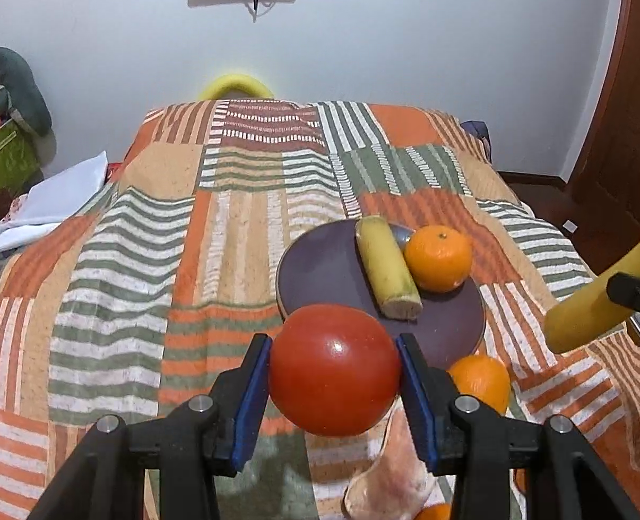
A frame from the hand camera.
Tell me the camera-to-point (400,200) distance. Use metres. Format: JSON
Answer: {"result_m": 0.426}
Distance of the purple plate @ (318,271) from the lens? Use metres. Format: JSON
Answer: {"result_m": 0.302}
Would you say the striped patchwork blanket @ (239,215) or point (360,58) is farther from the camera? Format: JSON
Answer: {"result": "point (360,58)"}
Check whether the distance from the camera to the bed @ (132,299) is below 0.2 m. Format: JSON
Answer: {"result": false}
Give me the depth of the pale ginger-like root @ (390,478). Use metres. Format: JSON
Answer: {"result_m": 0.156}
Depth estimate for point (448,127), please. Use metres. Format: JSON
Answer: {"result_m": 0.579}
